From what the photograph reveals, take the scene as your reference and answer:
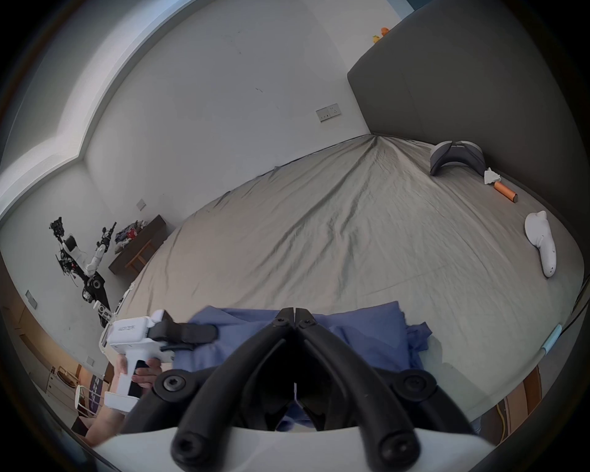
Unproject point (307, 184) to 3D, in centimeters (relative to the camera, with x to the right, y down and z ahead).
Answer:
(5.0, -21.0, 69.8)

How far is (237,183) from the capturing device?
1426 mm

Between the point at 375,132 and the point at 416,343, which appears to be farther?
the point at 375,132

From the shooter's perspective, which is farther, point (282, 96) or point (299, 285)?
point (282, 96)

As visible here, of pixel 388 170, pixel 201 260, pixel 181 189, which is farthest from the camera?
pixel 181 189

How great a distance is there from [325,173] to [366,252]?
516mm

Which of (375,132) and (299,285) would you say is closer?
(299,285)

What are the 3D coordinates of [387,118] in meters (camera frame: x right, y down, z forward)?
(0.498, -0.631, 0.722)

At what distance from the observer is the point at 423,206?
29.6 cm

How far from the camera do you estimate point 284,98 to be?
40.45 inches

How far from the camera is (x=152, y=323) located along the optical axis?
200mm

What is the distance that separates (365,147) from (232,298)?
2.984 ft

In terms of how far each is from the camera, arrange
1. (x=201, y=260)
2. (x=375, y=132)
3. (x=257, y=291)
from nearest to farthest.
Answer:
(x=257, y=291) < (x=201, y=260) < (x=375, y=132)

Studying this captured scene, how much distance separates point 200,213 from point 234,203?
57.2 cm

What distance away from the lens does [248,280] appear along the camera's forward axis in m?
0.380

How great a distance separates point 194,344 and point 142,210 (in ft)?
7.220

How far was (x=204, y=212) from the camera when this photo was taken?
129.4 cm

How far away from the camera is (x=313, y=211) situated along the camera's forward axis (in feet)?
1.609

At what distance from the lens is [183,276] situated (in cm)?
55.8

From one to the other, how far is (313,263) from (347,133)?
4.051ft

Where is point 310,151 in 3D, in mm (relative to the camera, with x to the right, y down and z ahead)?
(119, -655, 1263)

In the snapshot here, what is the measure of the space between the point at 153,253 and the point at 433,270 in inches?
85.39

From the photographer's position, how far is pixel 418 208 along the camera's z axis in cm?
30.1
